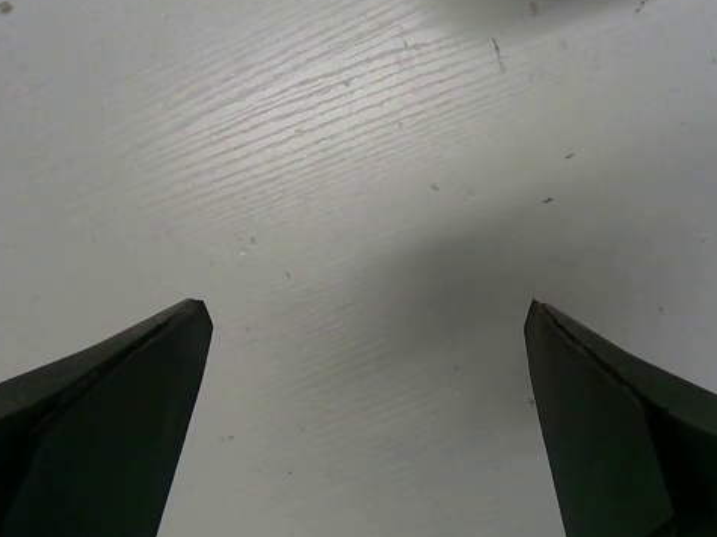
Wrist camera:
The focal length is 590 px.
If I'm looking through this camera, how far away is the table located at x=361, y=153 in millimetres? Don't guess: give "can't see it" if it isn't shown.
Roughly 272 mm from the viewpoint.
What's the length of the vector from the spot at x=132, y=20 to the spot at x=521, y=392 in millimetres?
Straight line: 254 mm.
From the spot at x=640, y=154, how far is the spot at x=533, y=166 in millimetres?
Just about 48 mm.
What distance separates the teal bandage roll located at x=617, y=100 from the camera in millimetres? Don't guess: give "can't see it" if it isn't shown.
can't see it
